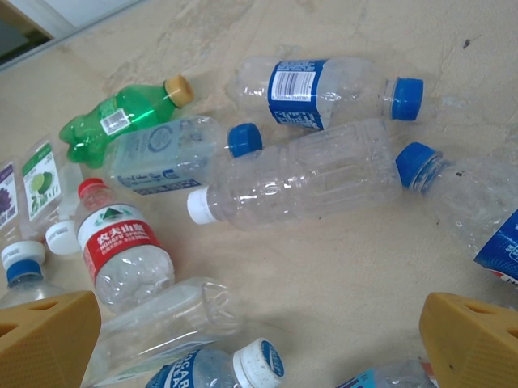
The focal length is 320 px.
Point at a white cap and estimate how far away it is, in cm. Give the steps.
Location: (198, 209)
Edges: (195, 190), (205, 223)
Size in the image = √((205 − 195)² + (223 − 190)²) = 34 px
True size ≈ 2.9 cm
Depth = focal length × true size ÷ size in the image = 320 × 2.9 ÷ 34 = 27.3 cm
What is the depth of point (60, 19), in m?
0.654
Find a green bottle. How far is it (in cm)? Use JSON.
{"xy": [141, 107], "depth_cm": 33.1}
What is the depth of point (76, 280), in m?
0.355
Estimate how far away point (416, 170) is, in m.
0.204
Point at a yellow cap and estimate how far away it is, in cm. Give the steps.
Location: (179, 89)
Edges: (172, 77), (185, 103)
Size in the image = √((185 − 172)² + (103 − 77)²) = 29 px
True size ≈ 2.9 cm
Depth = focal length × true size ÷ size in the image = 320 × 2.9 ÷ 29 = 32.0 cm
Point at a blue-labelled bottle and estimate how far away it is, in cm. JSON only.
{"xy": [472, 191], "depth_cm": 17.5}
